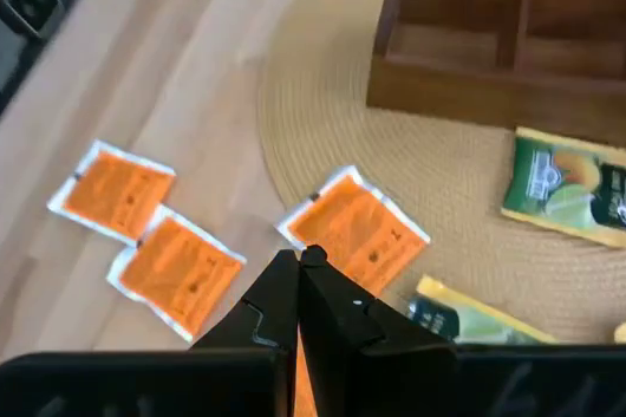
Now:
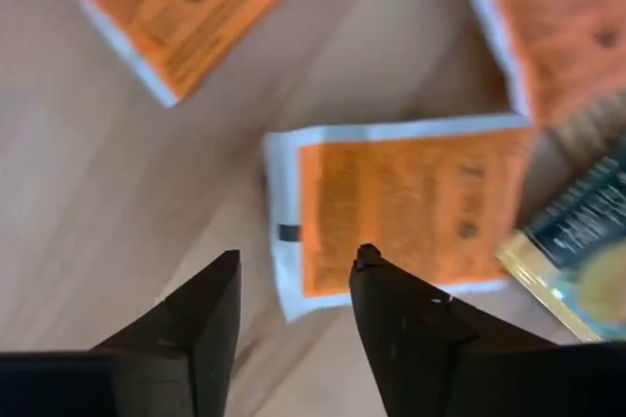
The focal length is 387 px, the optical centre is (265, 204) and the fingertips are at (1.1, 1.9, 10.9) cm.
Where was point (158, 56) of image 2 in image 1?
[182, 319]
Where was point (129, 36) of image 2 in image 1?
[168, 313]
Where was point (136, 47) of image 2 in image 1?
[172, 318]
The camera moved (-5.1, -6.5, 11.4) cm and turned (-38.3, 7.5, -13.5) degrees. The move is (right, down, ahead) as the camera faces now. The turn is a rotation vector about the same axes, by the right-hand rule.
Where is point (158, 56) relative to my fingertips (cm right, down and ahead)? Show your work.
Same point in image 1: (182, 319)
Lens distortion: small
Corrected for the turn = (182, 319) rotated by (38.3, -7.5, 13.5) degrees = (126, 18)
Disparity in y = 18 − 56 = -38 px
Pixels from centre = 18 − 204 = -186 px
Depth = (focal length × move down − pixels from centre × move ahead) ÷ disparity = (387 × (-6.5) − (-186) × 11.4) ÷ (-38) = (-2515.5 − (-2120.4)) ÷ (-38) = -395.1 ÷ (-38) = 10.4 cm
Right of the camera = (x − centre x) × depth ÷ focal length = (158 − 265) × 10.4 ÷ 387 = -2.9 cm
Down from the camera = (y − centre y) × depth ÷ focal length = (56 − 204) × 10.4 ÷ 387 = -4.0 cm
From the fingertips = (right, down, depth) − fingertips = (-2.9, -4.0, 10.4) − (1.1, 1.9, 10.9) = (-4.0, -5.9, -0.5) cm
Between the fingers? no
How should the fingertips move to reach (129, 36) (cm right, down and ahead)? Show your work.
Same point in image 1: (168, 313)
Lens distortion: small, but the shift is too small to rely on once the turn is undone
Depth by eye ≈ 11.1 cm
Right of the camera = (x − centre x) × depth ÷ focal length = (129 − 265) × 11.1 ÷ 387 = -3.9 cm
Down from the camera = (y − centre y) × depth ÷ focal length = (36 − 204) × 11.1 ÷ 387 = -4.8 cm
From the fingertips = (right, down, depth) − fingertips = (-3.9, -4.8, 11.1) − (1.1, 1.9, 10.9) = (-5.0, -6.7, 0.2) cm
Between the fingers? no
